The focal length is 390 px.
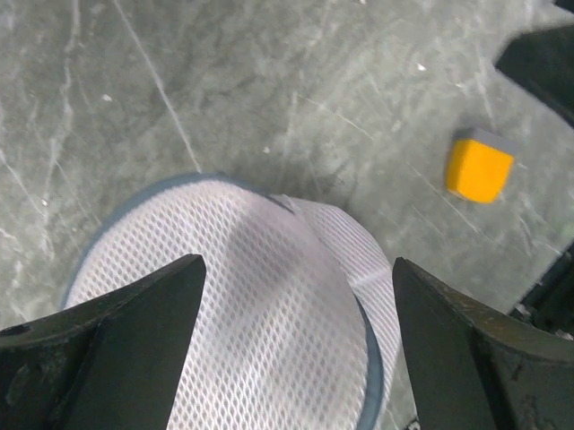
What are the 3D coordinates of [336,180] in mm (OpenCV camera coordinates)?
(38, -26, 289)

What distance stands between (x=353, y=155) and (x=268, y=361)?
6.75 inches

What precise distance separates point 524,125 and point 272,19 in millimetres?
220

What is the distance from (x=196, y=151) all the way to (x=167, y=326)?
174 mm

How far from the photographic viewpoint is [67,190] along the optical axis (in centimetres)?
26.2

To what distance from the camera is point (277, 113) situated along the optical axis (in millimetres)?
276

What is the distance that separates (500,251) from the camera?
32.0 centimetres

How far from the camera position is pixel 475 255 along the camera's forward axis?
0.316m

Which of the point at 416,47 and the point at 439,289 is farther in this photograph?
the point at 416,47

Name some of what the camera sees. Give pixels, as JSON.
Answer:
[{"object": "mesh dome", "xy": [240, 313]}]

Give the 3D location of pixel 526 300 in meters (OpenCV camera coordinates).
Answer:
(0.215, 0.077, 0.330)

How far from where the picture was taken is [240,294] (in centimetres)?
17.5

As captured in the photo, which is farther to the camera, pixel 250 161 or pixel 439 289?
pixel 250 161

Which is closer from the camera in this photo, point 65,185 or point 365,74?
point 65,185

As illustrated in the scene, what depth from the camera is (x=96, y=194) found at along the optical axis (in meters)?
0.265

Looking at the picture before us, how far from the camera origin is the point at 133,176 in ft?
0.877

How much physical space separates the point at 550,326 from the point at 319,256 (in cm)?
27.9

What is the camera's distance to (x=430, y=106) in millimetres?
293
